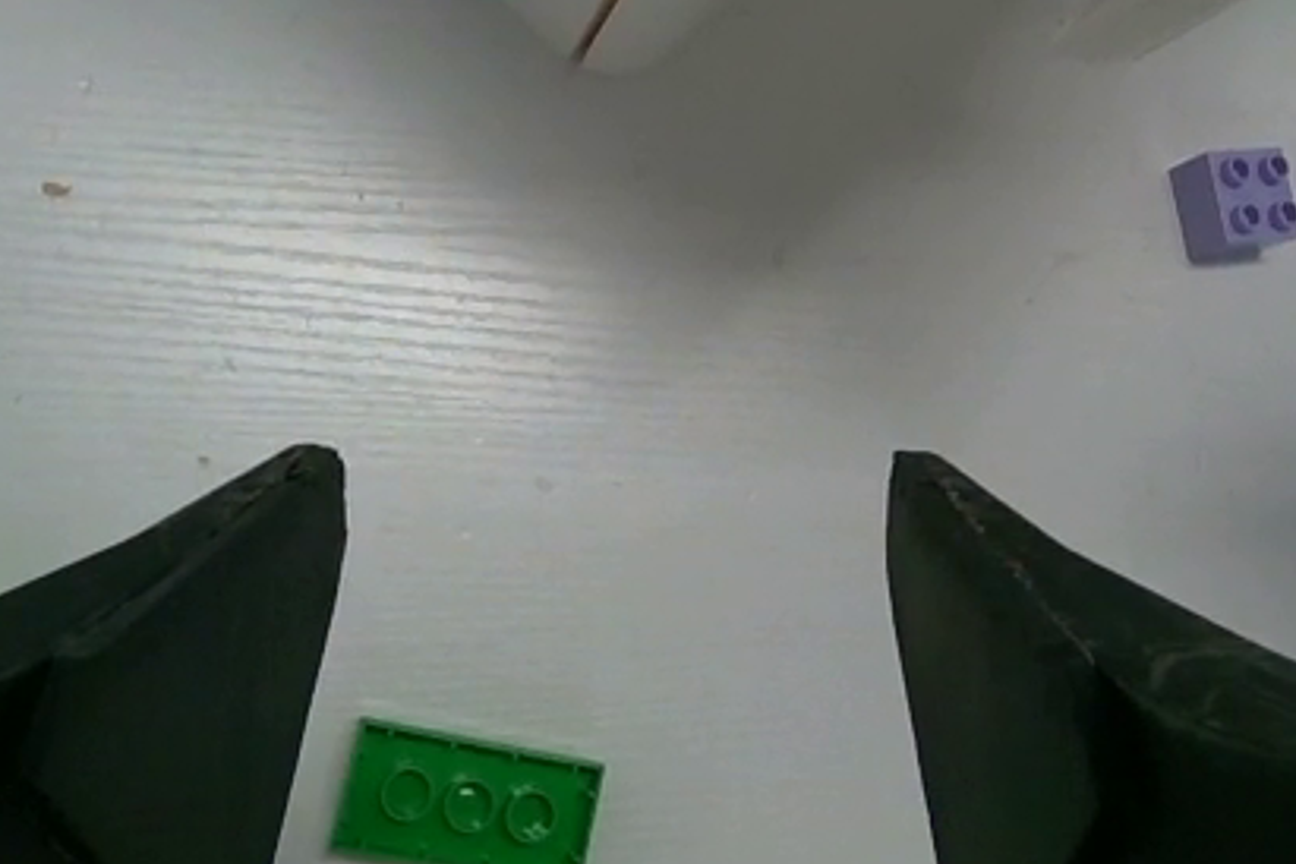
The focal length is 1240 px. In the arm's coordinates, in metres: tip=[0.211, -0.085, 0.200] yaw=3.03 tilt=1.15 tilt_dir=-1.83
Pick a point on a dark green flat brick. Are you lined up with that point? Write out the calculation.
Dark green flat brick: pixel (474, 802)
Going straight down, the gripper lands at: (402, 562)
Error right in the image ≈ 0.021 m
Error up in the image ≈ -0.060 m
Image right, in the arm's axes = (cos(yaw), sin(yaw)) = (cos(3.03), sin(3.03)) = (-0.994, 0.111)
Image up, in the arm's axes = (-sin(yaw), cos(yaw)) = (-0.111, -0.994)
Move = error right * image right + error up * image up = 0.021 * (-0.994, 0.111) + (-0.060) * (-0.111, -0.994) = (-0.014, 0.062) m
Target = tip + move = (0.211, -0.085) + (-0.014, 0.062) = (0.197, -0.023) m
Distance to move = sqrt((-0.014)^2 + 0.062^2) = 0.064 m
Lined up (within 0.02 m)? 0.064 >= 0.02, so no
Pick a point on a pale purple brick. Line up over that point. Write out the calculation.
Pale purple brick: pixel (1237, 200)
Going straight down, the gripper lands at: (402, 562)
Error right in the image ≈ 0.260 m
Error up in the image ≈ 0.122 m
Image right, in the arm's axes = (cos(yaw), sin(yaw)) = (cos(3.03), sin(3.03)) = (-0.994, 0.111)
Image up, in the arm's axes = (-sin(yaw), cos(yaw)) = (-0.111, -0.994)
Move = error right * image right + error up * image up = 0.260 * (-0.994, 0.111) + 0.122 * (-0.111, -0.994) = (-0.272, -0.092) m
Target = tip + move = (0.211, -0.085) + (-0.272, -0.092) = (-0.061, -0.177) m
Distance to move = sqrt((-0.272)^2 + (-0.092)^2) = 0.287 m
Already lined up (within 0.02 m)? 0.287 >= 0.02, so no
